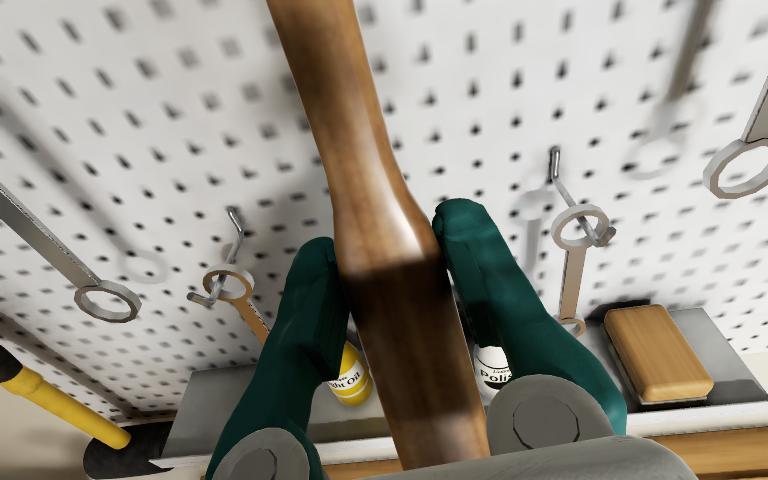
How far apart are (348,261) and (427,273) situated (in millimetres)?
22

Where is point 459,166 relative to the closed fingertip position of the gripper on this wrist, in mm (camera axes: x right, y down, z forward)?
(48, -53, 139)

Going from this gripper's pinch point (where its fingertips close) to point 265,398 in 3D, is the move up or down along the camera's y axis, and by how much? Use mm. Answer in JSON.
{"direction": "down", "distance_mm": 31}

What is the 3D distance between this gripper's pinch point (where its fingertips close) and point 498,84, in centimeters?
15.2

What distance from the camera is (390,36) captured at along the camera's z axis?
206 mm

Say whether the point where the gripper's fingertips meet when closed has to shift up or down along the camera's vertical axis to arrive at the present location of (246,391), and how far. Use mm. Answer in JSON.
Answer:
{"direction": "down", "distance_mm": 31}

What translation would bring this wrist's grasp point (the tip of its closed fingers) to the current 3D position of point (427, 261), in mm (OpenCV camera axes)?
(9, 3, -19)

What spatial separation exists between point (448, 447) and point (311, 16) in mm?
124

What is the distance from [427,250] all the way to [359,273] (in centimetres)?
2.0

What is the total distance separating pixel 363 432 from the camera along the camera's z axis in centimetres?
35.6

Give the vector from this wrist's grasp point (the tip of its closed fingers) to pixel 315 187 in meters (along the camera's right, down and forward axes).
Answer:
(-0.051, -0.040, 0.149)

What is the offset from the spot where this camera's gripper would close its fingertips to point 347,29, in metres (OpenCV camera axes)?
(-0.011, -0.053, -0.031)

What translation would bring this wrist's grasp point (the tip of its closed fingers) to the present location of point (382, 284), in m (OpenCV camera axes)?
(-0.003, 0.009, -0.016)

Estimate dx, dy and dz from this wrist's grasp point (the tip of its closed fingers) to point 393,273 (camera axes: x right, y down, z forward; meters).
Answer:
(0.000, 0.006, -0.018)

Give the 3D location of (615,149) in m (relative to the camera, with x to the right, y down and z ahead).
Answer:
(0.152, -0.060, 0.255)

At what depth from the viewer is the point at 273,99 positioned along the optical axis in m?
0.23

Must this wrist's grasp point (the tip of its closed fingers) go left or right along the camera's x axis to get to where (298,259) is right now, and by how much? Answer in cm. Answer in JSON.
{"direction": "left", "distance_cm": 2.8}

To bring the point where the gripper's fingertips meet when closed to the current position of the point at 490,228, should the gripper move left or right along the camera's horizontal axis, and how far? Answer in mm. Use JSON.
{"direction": "right", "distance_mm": 25}

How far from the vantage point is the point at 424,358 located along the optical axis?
0.11 m

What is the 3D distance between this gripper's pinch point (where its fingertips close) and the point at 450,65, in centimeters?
14.2
